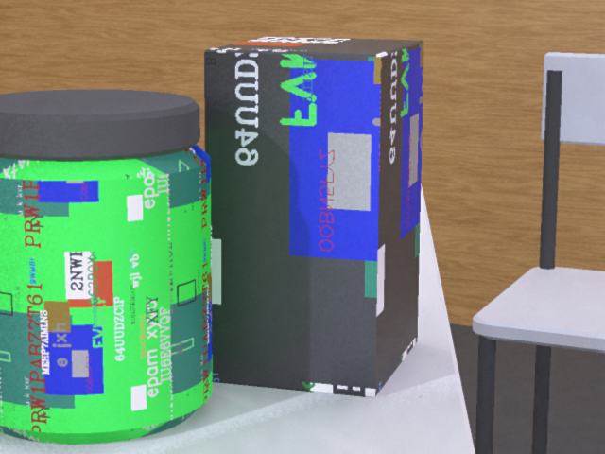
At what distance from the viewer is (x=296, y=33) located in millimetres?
3890

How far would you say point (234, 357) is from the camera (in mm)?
516

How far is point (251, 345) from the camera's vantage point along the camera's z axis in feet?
1.683

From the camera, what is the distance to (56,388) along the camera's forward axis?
0.447m

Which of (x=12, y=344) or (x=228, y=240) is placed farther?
(x=228, y=240)

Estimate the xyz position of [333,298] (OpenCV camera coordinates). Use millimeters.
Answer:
(11, 26, 500)

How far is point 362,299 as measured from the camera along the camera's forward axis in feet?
1.631

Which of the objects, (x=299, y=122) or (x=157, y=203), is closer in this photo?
(x=157, y=203)

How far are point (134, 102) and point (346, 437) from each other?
0.133 m

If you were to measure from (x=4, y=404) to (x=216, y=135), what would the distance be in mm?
122

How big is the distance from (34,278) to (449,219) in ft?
11.169

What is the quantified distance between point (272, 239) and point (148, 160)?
0.241ft

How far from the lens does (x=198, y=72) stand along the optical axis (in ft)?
13.244

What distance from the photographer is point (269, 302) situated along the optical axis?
0.507 meters

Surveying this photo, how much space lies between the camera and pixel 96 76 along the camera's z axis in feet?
13.709

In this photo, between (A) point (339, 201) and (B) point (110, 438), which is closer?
(B) point (110, 438)

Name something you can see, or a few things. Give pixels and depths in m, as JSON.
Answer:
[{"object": "box", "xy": [314, 210], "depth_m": 0.496}]

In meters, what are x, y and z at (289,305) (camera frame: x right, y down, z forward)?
(-0.005, 0.028, 0.505)
